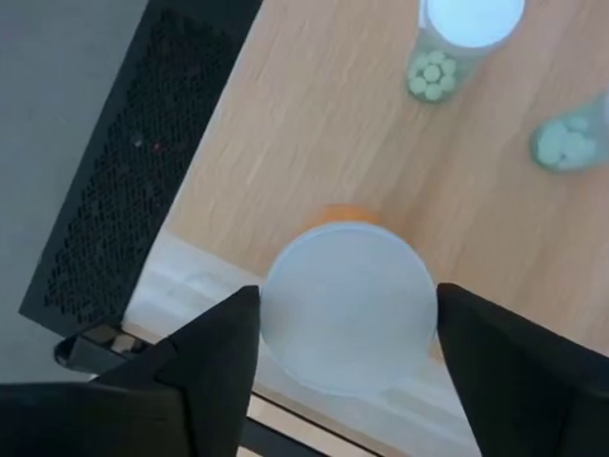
Input: How far is the wide orange bottle at pixel (343,305) from me, looking through this camera? In mm, please. Format: JSON
Output: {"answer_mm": 103}
Input: Point (117,358) or point (371,324): which one is farther away from the camera? Format: JSON
Output: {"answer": "point (117,358)"}
Input: Which has the larger distance to the camera, point (38,376) or point (93,149)? Format: JSON
Output: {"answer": "point (38,376)"}
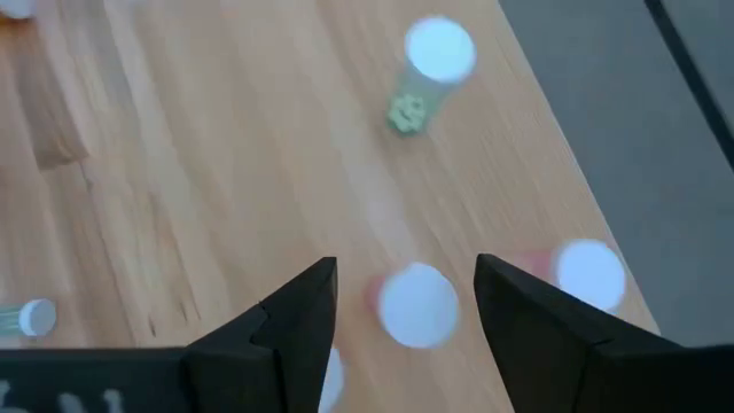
Input: How far is the pink caps at pixel (419,304) from me, looking through this camera? In mm, please. Format: JSON
Output: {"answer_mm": 122}
Input: The teal bottle at pixel (427,70) or point (209,301): which one is farther away from the camera? Format: JSON
Output: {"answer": "point (209,301)"}
Input: Which has the larger distance to the camera, point (624,231) or point (332,141)? Format: JSON
Output: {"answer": "point (624,231)"}
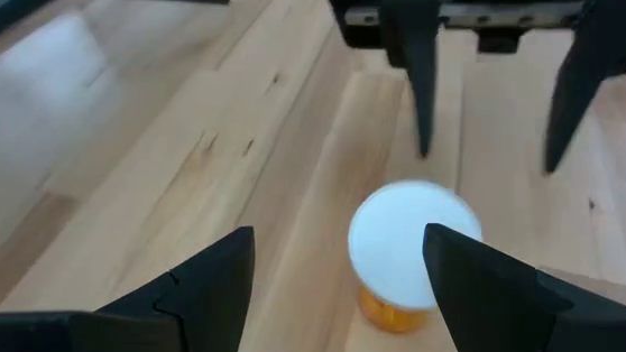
Input: How far is the white cap at pixel (414,242) from me, looking through this camera? In mm, please. Format: JSON
Output: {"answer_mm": 128}
Input: Point (384,193) or point (254,24): which one is farther away from the camera? Format: JSON
Output: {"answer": "point (254,24)"}
Input: Which has the larger distance to the camera, point (227,29) or point (579,108)? Format: JSON
Output: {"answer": "point (227,29)"}
